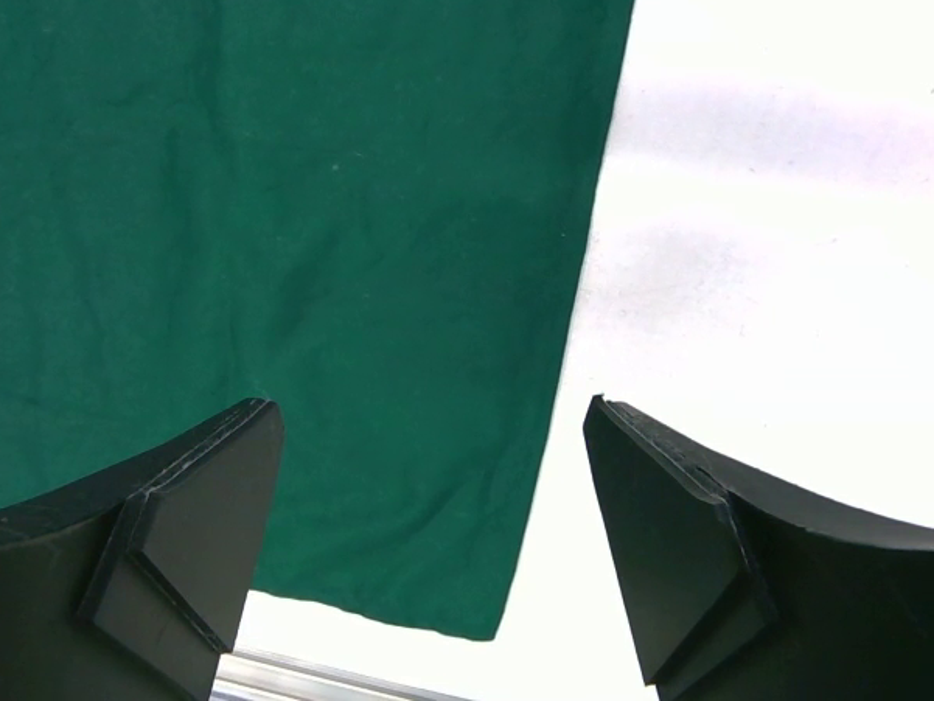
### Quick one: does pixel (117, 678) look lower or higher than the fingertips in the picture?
lower

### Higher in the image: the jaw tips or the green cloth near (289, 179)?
the green cloth near (289, 179)

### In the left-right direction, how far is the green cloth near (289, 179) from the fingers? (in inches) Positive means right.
-2.7

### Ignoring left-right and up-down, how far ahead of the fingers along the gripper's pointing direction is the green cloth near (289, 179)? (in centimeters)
17.1

